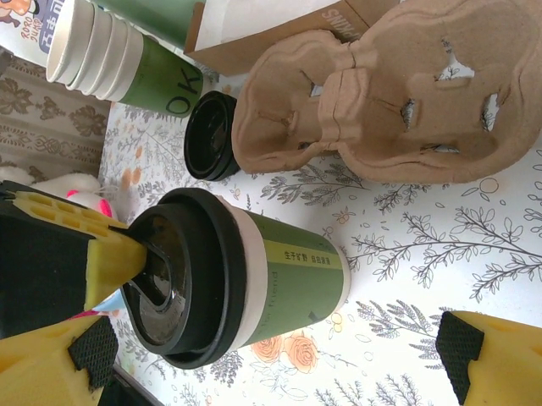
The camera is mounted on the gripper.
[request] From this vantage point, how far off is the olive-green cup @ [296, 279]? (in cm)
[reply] around 18 cm
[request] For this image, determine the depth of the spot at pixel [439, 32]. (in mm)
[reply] around 184 mm
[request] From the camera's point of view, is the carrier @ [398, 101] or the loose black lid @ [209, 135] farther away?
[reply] the loose black lid
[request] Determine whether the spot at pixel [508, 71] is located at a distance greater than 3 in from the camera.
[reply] yes
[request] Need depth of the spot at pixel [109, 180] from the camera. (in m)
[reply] around 0.60 m
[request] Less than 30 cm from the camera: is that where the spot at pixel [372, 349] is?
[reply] yes
